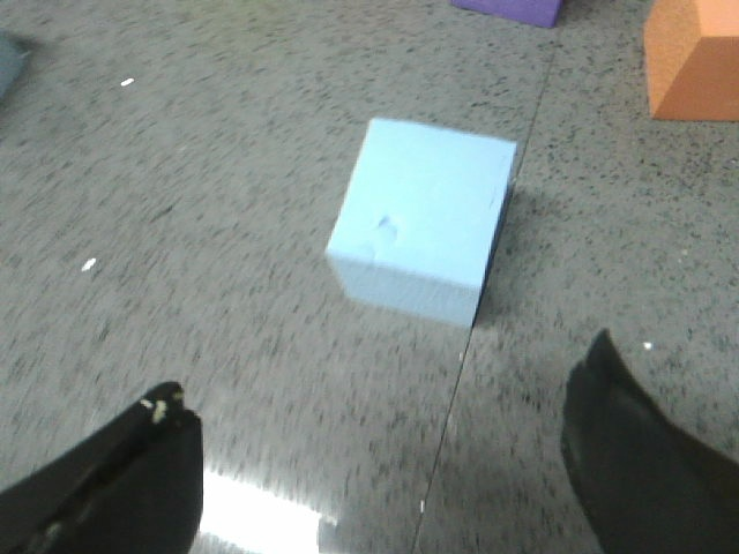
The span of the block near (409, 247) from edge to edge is 5.9 cm.
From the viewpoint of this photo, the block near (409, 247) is 21.1 cm away.
